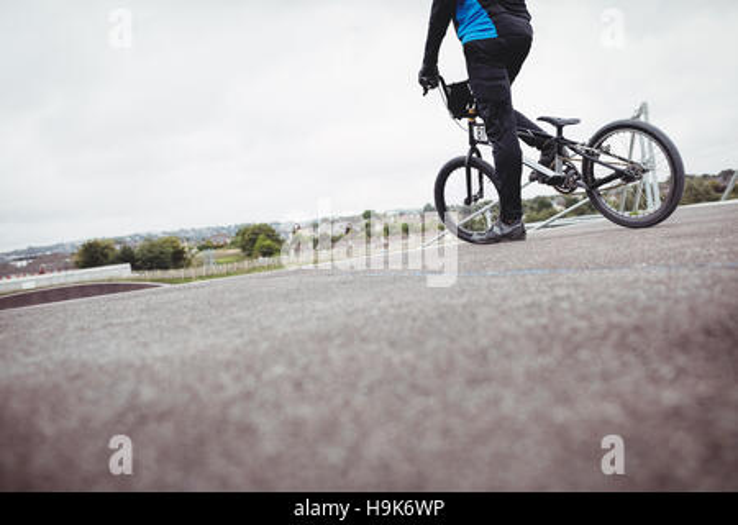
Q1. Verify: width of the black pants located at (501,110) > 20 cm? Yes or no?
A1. yes

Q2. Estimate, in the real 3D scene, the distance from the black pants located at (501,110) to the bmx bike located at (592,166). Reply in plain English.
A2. Measured in 3D, the distance from the black pants located at (501,110) to the bmx bike located at (592,166) is 68 cm.

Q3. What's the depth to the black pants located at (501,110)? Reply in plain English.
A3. In camera coordinates, the black pants located at (501,110) has a depth of 255 cm.

